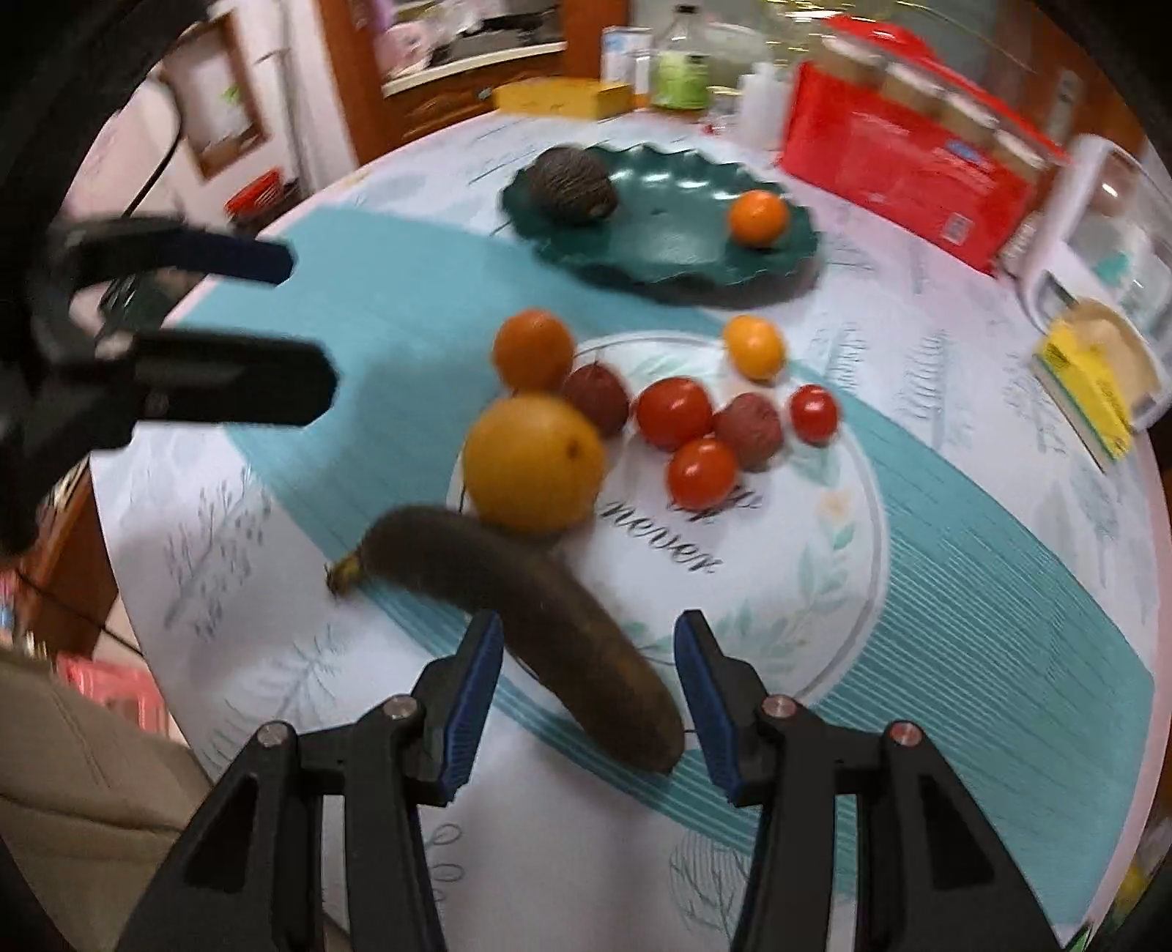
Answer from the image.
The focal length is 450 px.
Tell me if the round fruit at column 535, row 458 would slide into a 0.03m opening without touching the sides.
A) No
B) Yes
A)
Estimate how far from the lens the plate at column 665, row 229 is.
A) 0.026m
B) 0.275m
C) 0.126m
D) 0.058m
B)
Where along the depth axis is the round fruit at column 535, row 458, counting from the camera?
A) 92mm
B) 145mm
B)
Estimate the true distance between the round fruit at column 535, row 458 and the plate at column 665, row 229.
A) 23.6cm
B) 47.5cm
A)
